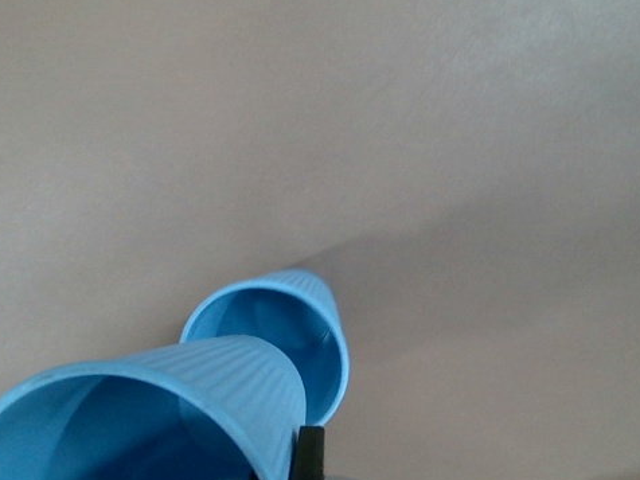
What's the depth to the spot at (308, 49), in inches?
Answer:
12.9
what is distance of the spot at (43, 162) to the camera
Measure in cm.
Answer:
36.1
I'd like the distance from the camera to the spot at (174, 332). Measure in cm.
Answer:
36.8
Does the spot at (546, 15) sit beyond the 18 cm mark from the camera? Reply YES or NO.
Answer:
YES
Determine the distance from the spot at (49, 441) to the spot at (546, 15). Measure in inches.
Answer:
12.9
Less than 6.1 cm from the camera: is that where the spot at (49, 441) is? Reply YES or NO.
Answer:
NO
